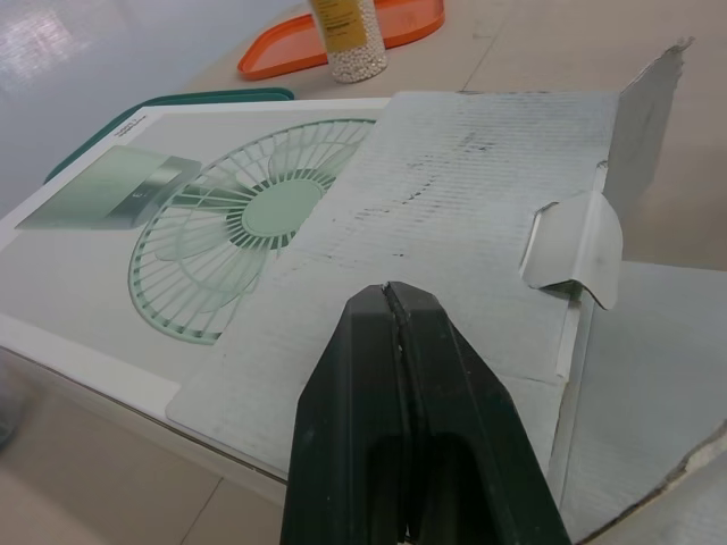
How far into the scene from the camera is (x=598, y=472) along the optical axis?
0.485ft

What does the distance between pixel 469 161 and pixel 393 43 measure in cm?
38.6

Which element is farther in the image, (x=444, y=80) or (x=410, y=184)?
(x=444, y=80)

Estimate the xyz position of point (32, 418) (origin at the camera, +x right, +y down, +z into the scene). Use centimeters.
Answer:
(-17.7, 7.8, 23.4)

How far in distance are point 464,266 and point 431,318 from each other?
0.034 metres

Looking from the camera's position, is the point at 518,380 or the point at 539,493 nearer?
the point at 539,493

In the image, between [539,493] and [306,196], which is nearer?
[539,493]

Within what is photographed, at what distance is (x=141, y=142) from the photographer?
22.9 centimetres

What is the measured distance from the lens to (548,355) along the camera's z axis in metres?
0.092

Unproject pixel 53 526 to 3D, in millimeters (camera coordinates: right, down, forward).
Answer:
(-133, 109, 187)

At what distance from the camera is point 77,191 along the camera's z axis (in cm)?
20.7

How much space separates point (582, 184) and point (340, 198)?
2.83 inches

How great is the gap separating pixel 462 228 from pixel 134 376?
96 mm

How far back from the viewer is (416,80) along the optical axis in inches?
15.82

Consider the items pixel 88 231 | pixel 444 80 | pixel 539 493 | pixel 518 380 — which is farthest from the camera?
pixel 444 80

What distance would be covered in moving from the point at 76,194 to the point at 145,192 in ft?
0.146

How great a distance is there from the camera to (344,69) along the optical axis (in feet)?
1.396

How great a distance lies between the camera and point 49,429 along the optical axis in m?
0.226

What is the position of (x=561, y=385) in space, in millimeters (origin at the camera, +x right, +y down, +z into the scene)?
(39, 23, 88)

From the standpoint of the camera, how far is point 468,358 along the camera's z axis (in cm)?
7.4

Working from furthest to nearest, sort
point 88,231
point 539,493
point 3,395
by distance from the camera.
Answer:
point 3,395
point 88,231
point 539,493

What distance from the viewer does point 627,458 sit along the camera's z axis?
148mm
